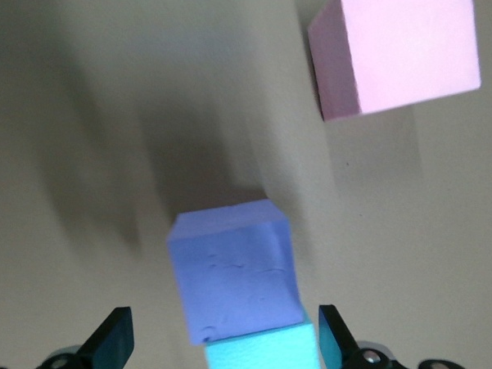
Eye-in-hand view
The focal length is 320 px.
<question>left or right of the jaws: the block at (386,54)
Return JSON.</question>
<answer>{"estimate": "right"}</answer>
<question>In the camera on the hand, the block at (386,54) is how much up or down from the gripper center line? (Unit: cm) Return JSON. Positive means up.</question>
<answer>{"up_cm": 13}</answer>
